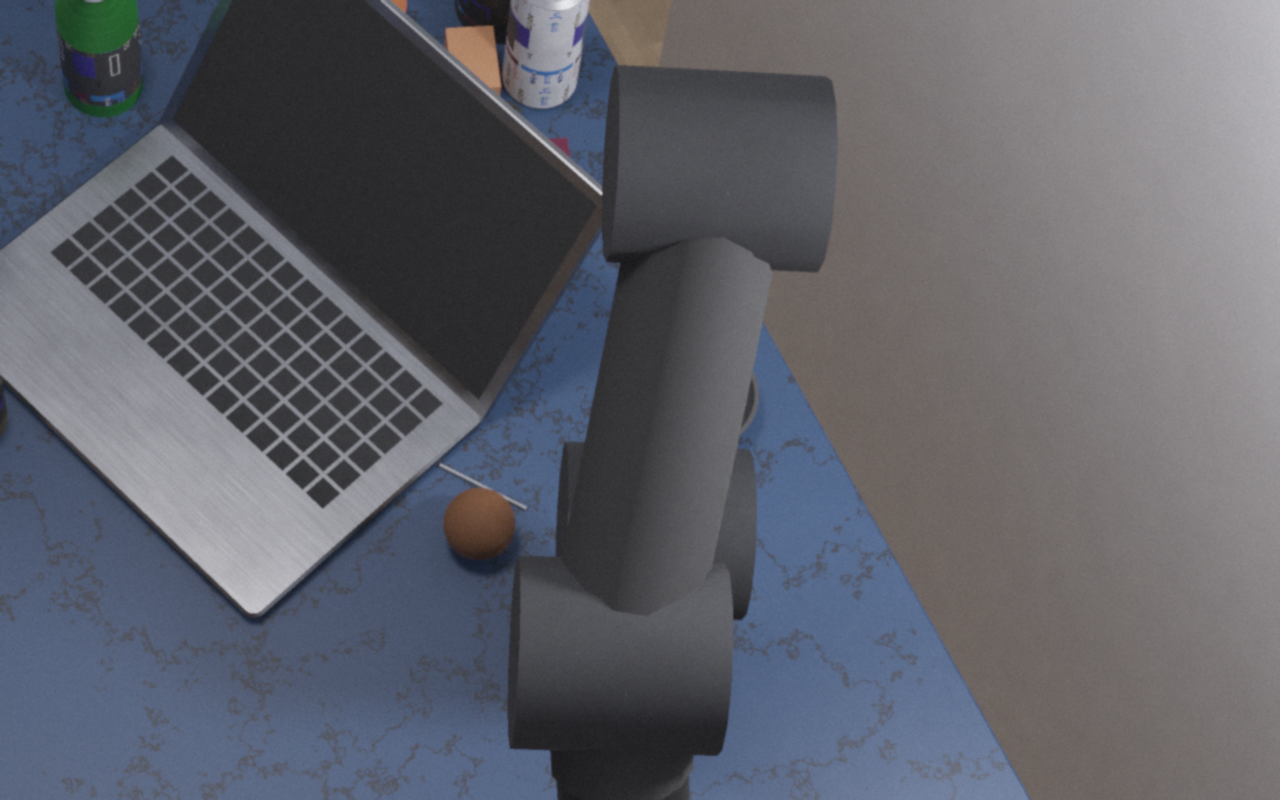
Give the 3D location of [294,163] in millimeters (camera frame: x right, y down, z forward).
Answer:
(-233, -159, 2116)

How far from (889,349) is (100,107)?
2.772 feet

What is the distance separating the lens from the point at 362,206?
6.878ft

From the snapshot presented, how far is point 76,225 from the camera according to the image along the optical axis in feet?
6.98

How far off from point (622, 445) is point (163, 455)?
543 millimetres

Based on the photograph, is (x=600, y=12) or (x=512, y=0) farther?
(x=600, y=12)

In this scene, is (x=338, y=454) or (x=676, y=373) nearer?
(x=676, y=373)

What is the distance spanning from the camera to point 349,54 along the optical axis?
2.07m

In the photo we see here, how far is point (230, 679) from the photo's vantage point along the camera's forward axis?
2.01 meters

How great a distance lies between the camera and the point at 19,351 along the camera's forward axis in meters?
2.08

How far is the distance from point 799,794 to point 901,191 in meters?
0.73

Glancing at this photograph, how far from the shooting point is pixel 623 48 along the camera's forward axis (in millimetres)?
3292

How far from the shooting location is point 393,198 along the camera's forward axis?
6.827 feet

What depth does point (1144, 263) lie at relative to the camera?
223.4 centimetres

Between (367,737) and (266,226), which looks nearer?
(367,737)

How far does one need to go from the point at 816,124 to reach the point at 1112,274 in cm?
75.3

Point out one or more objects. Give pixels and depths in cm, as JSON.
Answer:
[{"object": "ball", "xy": [479, 523], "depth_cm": 202.4}]

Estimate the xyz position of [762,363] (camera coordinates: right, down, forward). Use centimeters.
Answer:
(8.4, -2.5, 214.8)
